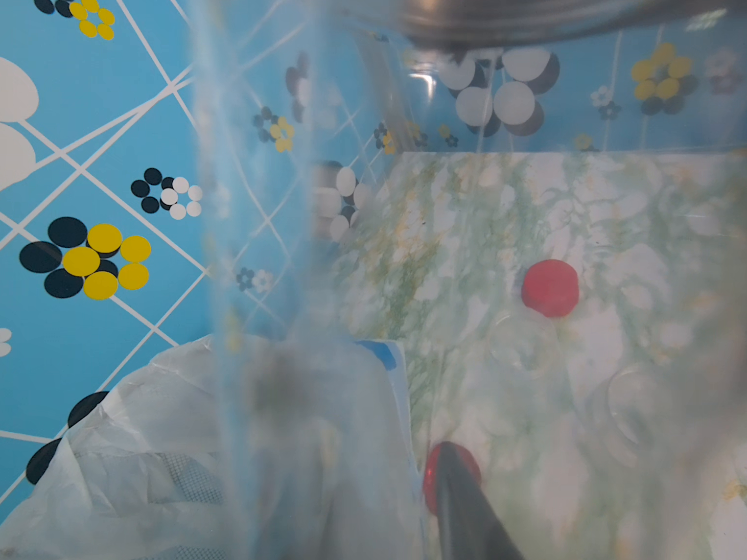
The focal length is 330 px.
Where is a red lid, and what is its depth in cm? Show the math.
Pixel: (551, 280)
Opposite edges: (550, 259), (550, 317)
Apparent size = 317 - 259 = 58 px
Real size ≈ 7.8 cm
Distance = focal length × real size / apparent size = 330 × 7.8 / 58 = 44.4 cm
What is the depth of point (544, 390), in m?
0.380
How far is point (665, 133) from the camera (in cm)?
50.2
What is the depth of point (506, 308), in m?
0.449
